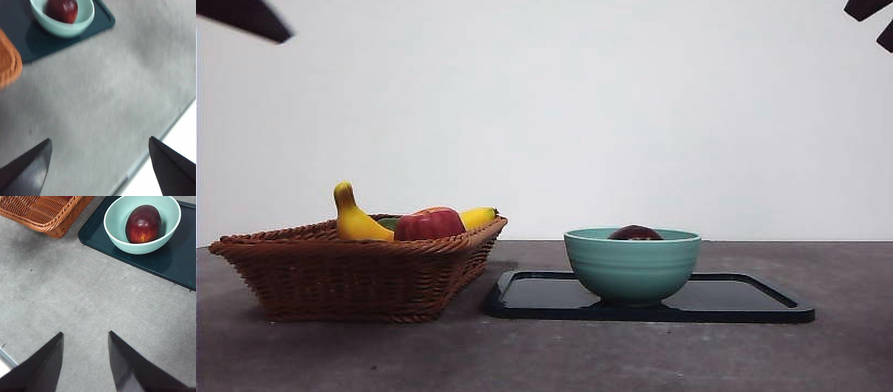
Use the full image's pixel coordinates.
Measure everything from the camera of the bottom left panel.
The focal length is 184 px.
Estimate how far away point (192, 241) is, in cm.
31.9
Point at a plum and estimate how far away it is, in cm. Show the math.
Pixel: (143, 224)
Opposite edges: (126, 224), (160, 224)
Size in the image = 160 - 126 = 34 px
Physical size ≈ 5.4 cm
Distance from the camera = focal length · physical size / size in the image = 184 · 5.4 / 34 = 29.2 cm
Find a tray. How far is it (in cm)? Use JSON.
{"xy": [188, 257], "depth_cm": 30.8}
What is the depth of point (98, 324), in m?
0.304
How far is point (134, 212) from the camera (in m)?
0.310
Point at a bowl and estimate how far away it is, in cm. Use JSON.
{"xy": [114, 218], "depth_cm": 34.0}
